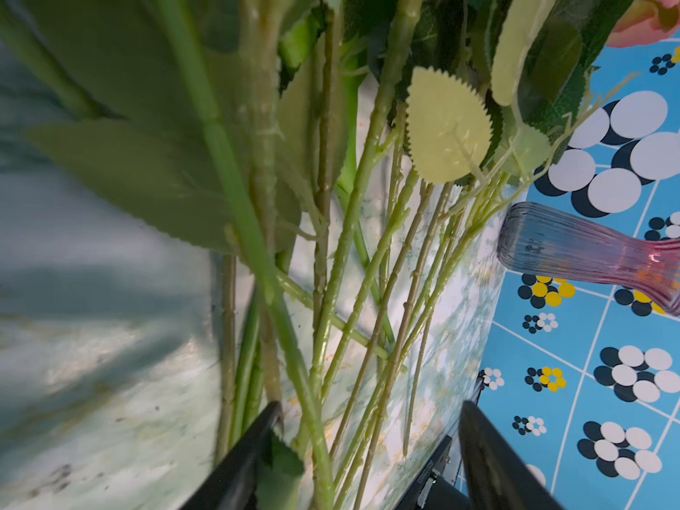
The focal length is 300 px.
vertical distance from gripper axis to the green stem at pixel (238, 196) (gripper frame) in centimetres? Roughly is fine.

up by 7

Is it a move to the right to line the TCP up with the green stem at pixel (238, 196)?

nope

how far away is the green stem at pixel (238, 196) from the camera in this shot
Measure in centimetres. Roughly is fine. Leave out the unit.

7

